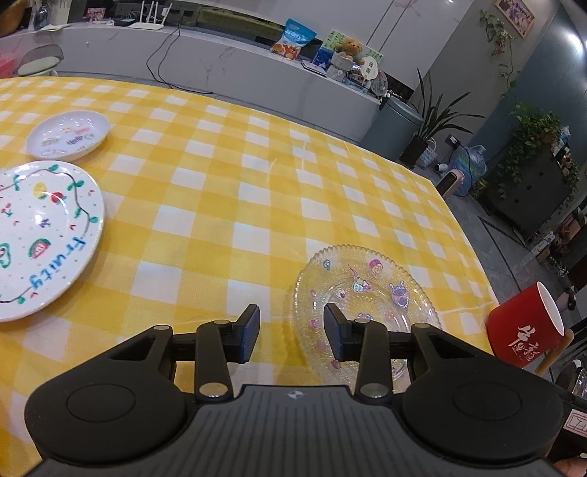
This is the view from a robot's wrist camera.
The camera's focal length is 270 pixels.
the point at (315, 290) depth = 203 mm.
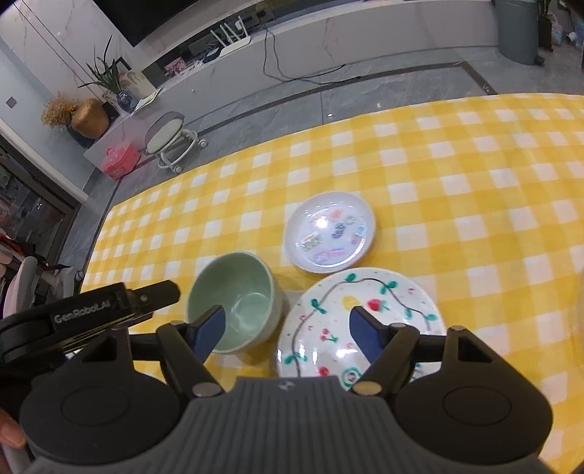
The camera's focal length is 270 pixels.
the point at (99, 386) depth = 48 mm.
